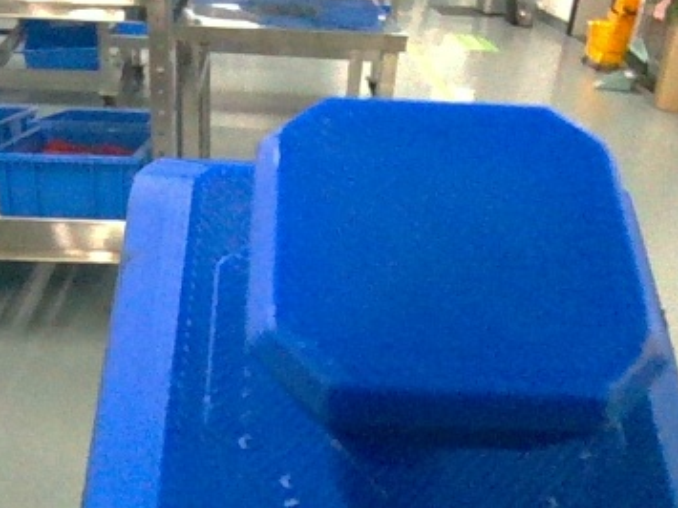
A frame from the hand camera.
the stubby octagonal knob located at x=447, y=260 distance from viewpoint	59 mm
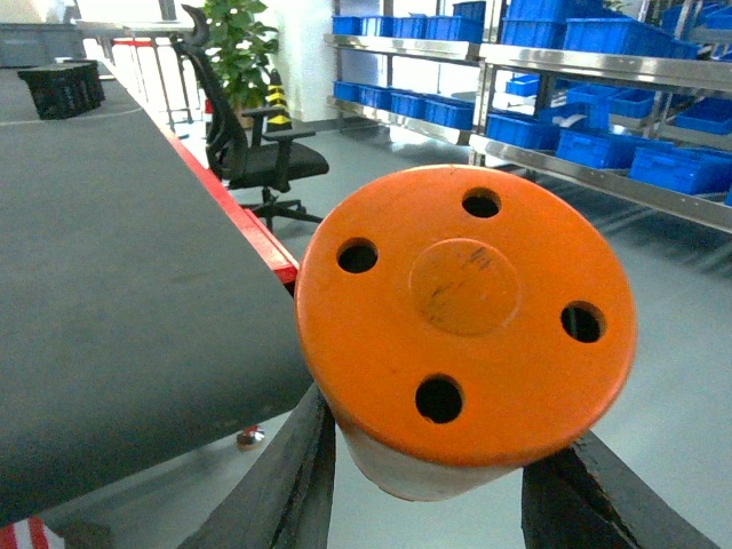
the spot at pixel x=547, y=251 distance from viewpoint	66 mm
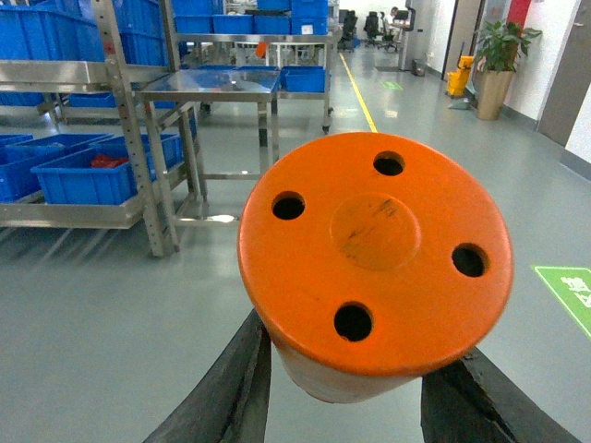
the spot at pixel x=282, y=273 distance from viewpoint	62 mm
